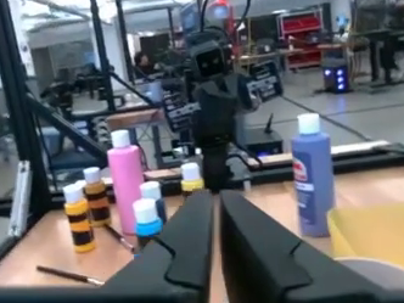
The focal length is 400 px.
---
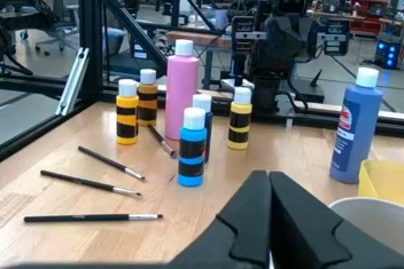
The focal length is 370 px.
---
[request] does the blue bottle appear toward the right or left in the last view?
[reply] Right.
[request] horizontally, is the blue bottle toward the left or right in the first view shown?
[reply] Right.
